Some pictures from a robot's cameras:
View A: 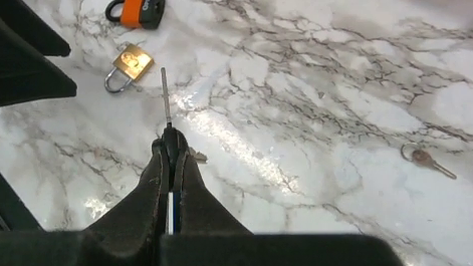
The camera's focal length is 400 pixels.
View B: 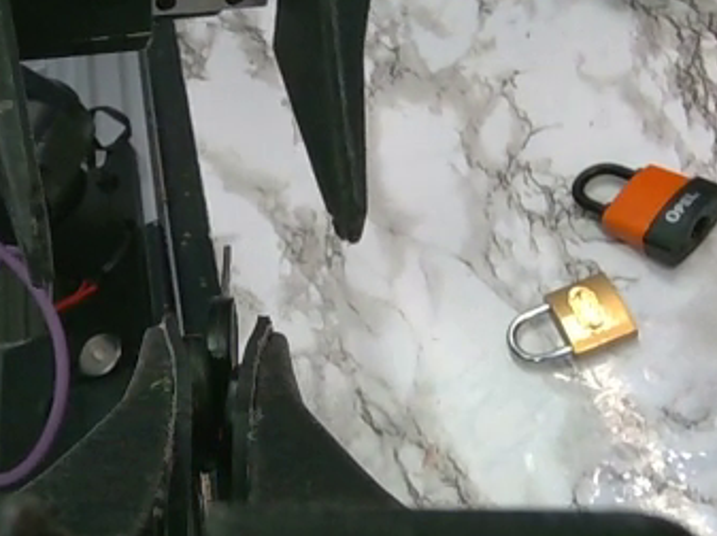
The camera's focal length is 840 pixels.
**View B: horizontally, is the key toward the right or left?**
left

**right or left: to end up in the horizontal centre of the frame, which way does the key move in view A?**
left

